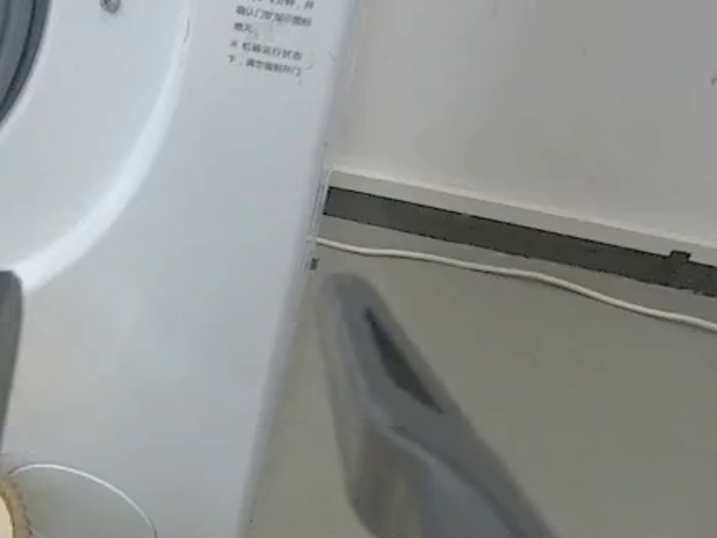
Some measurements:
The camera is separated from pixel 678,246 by 97.8cm.
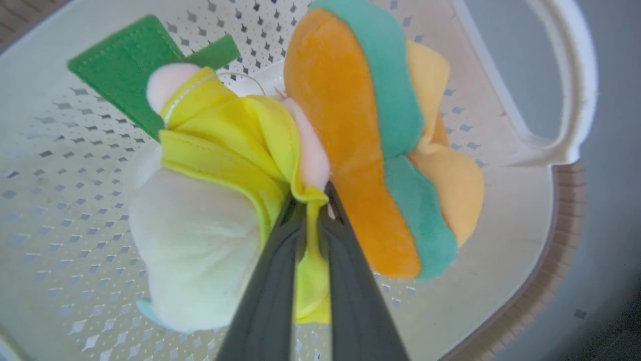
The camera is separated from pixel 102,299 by 16.6cm.
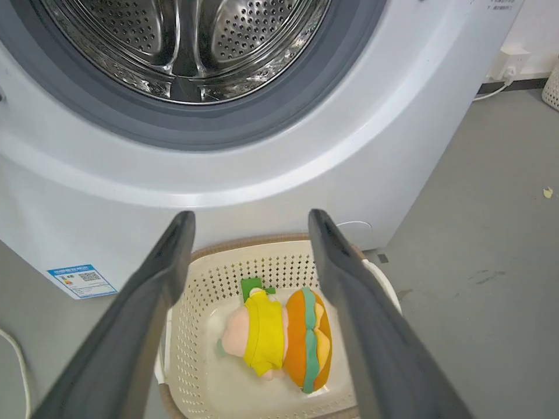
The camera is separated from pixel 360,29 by 26.8cm.
